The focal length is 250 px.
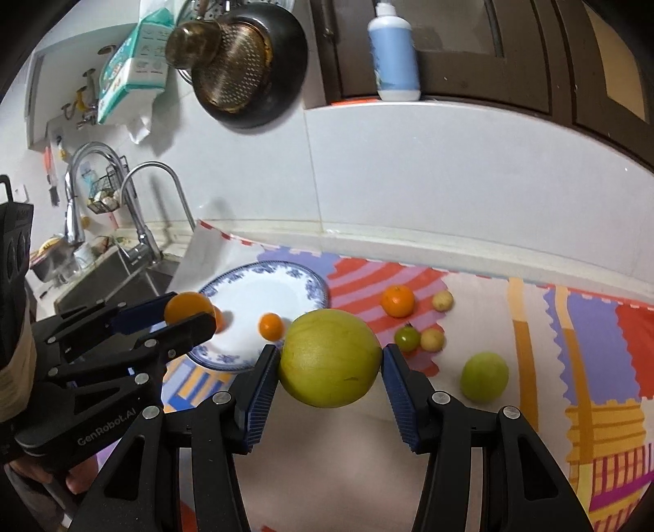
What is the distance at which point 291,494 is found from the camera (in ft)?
0.508

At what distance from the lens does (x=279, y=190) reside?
41.0 centimetres

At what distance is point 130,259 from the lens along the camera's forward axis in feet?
1.647

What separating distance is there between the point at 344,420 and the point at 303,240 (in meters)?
0.311

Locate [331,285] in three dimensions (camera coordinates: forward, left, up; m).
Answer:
(0.375, -0.001, -0.005)

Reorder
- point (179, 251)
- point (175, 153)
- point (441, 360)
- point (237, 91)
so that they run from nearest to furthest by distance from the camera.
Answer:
point (441, 360) < point (237, 91) < point (175, 153) < point (179, 251)

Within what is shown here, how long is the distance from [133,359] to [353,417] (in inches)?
7.59

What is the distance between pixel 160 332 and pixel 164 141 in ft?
1.871

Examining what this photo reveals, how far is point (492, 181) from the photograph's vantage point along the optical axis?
0.261 m

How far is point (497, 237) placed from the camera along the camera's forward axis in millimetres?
304

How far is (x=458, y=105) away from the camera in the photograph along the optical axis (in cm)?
22.3

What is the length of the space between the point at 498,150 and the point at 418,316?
242 millimetres

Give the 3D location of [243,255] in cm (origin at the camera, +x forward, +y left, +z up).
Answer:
(46.6, 16.9, 5.0)

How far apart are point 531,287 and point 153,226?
0.964 metres

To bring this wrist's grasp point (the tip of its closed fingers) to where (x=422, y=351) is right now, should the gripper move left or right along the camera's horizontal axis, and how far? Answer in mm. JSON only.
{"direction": "right", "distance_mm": 100}

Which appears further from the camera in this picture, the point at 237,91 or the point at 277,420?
the point at 237,91

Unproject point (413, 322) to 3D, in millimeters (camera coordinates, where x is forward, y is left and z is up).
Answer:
(297, -102, -50)

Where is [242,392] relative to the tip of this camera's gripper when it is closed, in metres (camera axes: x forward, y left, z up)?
(-0.052, 0.032, -0.002)

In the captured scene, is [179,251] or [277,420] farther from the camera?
[179,251]

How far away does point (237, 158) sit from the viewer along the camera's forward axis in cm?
39.8

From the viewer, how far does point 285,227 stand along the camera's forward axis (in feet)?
1.488

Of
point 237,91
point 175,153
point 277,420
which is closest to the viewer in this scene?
point 277,420

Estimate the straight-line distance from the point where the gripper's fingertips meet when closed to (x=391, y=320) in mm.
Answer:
191

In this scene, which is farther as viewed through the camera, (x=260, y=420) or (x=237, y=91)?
(x=237, y=91)

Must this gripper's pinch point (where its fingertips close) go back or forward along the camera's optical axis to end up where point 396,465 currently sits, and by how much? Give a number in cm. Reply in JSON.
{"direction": "forward", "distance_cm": 3.8}

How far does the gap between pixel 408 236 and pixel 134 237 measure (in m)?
0.964

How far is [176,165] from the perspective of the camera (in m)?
0.468
